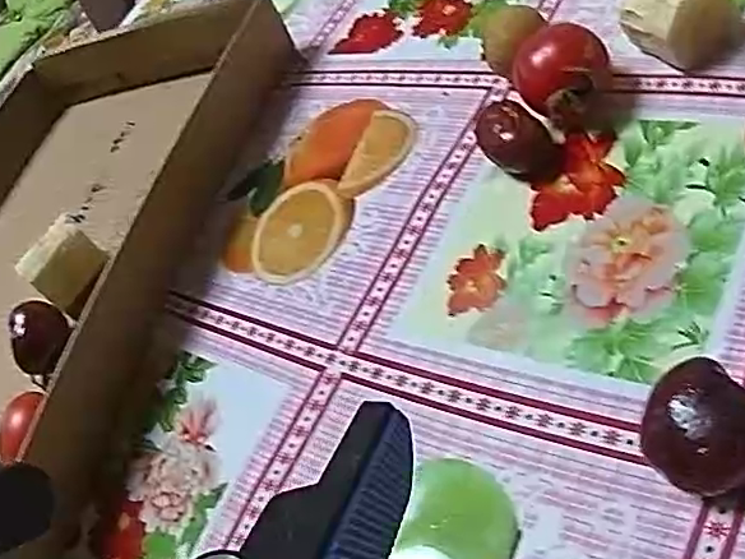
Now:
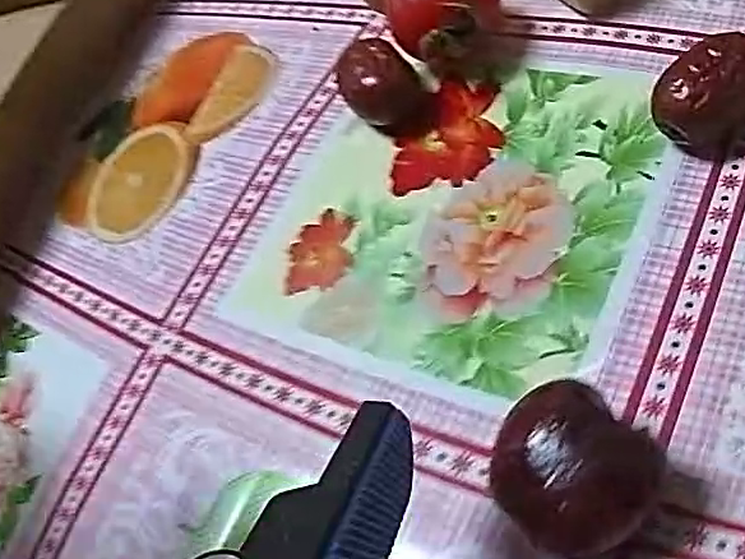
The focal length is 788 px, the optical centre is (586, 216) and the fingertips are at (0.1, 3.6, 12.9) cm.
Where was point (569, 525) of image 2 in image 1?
[707, 469]
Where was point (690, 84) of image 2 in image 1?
out of view
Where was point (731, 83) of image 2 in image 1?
out of view
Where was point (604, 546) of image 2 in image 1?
[732, 488]
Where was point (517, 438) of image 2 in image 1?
[661, 404]
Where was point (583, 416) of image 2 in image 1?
[714, 385]
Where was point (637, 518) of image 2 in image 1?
out of view
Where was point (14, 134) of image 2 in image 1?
[172, 196]
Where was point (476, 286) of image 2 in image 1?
[613, 298]
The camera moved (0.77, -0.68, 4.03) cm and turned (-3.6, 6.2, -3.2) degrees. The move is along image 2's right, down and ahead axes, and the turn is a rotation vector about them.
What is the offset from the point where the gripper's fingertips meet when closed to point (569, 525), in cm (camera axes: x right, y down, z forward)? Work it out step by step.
Same point in image 1: (707, 469)
Lens distortion: significant, but it mostly cancels in the depth
Without the rotation = (707, 469) rotated by (3.6, -6.2, 3.2) degrees = (607, 417)
Shift in y = 417 − 525 = -108 px
Pixels from centre = 417 − 216 = 201 px
Depth = (focal length × move down − pixels from centre × move ahead) ÷ shift = (788 × (-0.68) − 201 × 4.03) ÷ (-108) = (-535.84 − 810.03) ÷ (-108) = -1345.87 ÷ (-108) = 12.5 cm
Right of the camera ≈ -0.3 cm
Down from the camera ≈ 5.2 cm
From the fingertips = (right, down, depth) − fingertips = (-0.3, 5.2, 12.5) − (0.1, 3.6, 12.9) = (-0.4, 1.6, -0.4) cm
Between the fingers? maybe
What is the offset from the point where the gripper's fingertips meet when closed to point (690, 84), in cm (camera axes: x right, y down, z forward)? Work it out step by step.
Same point in image 1: out of view, so can't triangulate
Depth by eye ≈ 17.6 cm
Right of the camera = (x − centre x) × depth ÷ focal length = (690 − 586) × 17.6 ÷ 788 = 2.3 cm
Down from the camera = (y − centre y) × depth ÷ focal length = (84 − 216) × 17.6 ÷ 788 = -2.9 cm
From the fingertips = (right, down, depth) − fingertips = (2.3, -2.9, 17.6) − (0.1, 3.6, 12.9) = (2.2, -6.5, 4.7) cm
Between the fingers? no
